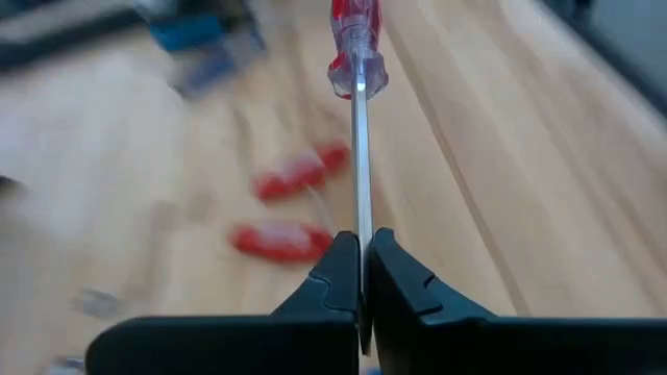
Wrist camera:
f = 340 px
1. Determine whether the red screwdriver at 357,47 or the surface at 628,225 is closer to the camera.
red screwdriver at 357,47
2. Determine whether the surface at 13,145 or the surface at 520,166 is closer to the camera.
surface at 520,166
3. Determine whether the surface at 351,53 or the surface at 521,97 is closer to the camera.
surface at 351,53
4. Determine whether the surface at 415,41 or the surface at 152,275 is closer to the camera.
surface at 152,275
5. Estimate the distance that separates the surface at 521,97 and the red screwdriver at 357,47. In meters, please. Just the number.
0.186
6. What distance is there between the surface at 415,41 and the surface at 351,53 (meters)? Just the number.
0.229
